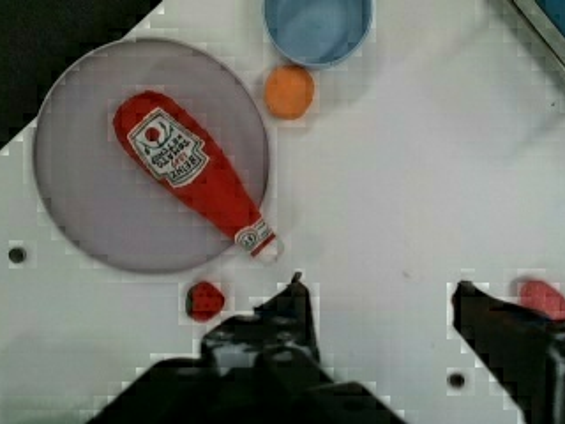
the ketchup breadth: 2.6 inches
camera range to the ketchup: 21.4 inches
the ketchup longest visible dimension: 8.7 inches
